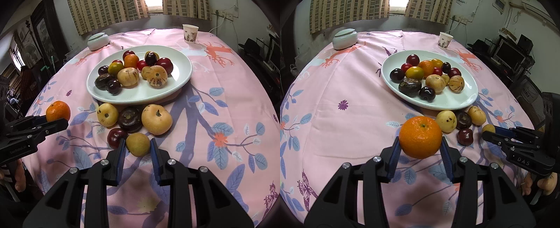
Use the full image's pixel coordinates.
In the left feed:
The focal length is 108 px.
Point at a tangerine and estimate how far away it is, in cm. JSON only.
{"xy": [58, 110], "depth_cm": 13.0}
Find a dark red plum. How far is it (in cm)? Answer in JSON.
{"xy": [116, 138], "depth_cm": 14.8}
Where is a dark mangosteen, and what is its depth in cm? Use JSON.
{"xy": [130, 120], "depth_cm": 16.2}
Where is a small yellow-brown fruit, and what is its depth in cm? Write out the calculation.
Location: (137, 144)
Endpoints: (138, 132), (138, 157)
Apparent size = 157 − 132 = 25 px
Actual size ≈ 2.8 cm
Depth = focal length × actual size ÷ apparent size = 108 × 2.8 ÷ 25 = 12.1 cm
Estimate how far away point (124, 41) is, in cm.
47.7
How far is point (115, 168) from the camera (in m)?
0.073
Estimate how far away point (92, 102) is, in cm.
22.6
